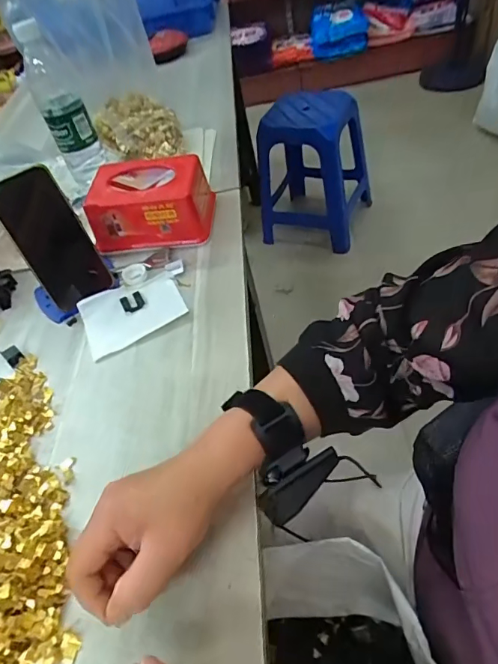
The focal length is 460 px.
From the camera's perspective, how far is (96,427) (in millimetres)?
443

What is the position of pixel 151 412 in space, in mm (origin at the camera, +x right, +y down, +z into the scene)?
(-94, 77, 441)

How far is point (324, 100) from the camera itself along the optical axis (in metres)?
1.502

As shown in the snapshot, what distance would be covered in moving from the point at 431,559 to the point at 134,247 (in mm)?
493

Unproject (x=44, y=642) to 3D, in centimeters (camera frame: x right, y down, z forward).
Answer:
(-14.4, 21.9, 32.0)

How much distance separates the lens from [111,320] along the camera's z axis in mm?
535

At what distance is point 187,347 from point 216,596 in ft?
0.800

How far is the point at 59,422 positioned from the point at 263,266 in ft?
4.079

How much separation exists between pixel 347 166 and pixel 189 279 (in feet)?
4.285

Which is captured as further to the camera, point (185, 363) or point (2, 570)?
point (185, 363)

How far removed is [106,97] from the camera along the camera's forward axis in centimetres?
77.8

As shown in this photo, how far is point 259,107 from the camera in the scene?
93.82 inches

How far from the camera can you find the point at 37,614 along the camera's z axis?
0.328 meters

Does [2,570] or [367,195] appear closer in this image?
[2,570]

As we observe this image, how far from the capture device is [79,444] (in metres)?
0.433

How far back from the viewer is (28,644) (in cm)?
31.8

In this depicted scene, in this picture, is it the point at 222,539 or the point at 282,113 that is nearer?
the point at 222,539

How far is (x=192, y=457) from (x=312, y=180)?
169.1 centimetres

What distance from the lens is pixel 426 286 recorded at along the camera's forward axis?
1.068 ft

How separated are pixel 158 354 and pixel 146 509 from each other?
21.8 cm

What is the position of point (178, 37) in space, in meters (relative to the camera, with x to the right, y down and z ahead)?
(-0.186, -0.779, 1.220)

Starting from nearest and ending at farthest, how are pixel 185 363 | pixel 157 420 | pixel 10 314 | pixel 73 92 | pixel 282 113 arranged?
pixel 157 420
pixel 185 363
pixel 10 314
pixel 73 92
pixel 282 113

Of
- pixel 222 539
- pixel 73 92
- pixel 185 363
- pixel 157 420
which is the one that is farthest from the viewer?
pixel 73 92
